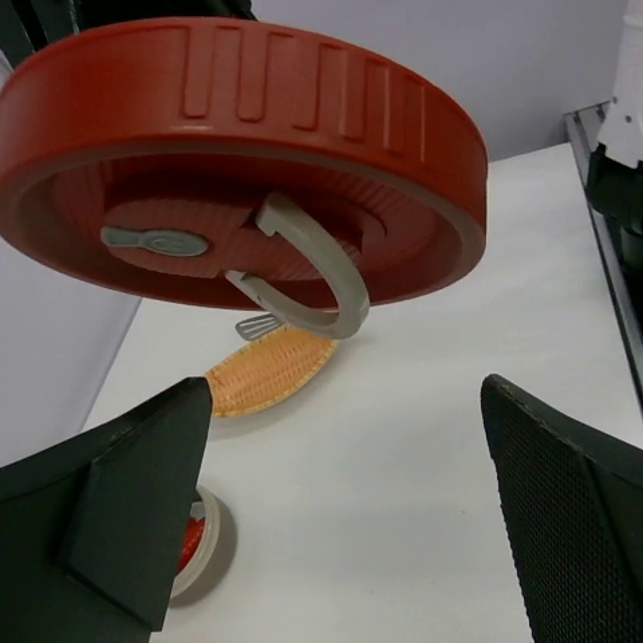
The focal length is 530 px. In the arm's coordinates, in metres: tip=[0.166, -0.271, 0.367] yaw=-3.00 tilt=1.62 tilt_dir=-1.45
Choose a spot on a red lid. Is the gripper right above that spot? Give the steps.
Red lid: pixel (141, 126)
Where the gripper would land: (341, 389)
Error right in the image ≈ 0.010 m (measured in the arm's xy plane; from this camera angle, the point appears left of the landing spot)
Error up in the image ≈ -0.014 m (measured in the arm's xy plane; from this camera angle, the point appears above the landing spot)
Image right, in the arm's axes = (cos(yaw), sin(yaw)) = (cos(-3.00), sin(-3.00)) = (-0.990, -0.141)
Image up, in the arm's axes = (-sin(yaw), cos(yaw)) = (0.141, -0.990)
Move = error right × image right + error up × image up = 0.010 × (-0.990, -0.141) + (-0.014) × (0.141, -0.990) = (-0.012, 0.012) m
New position = tip + move = (0.166, -0.271) + (-0.012, 0.012) = (0.154, -0.259) m
Distance to move = √((-0.012)² + 0.012²) = 0.017 m
Lined up (within 0.02 m)? 0.017 < 0.02, so yes
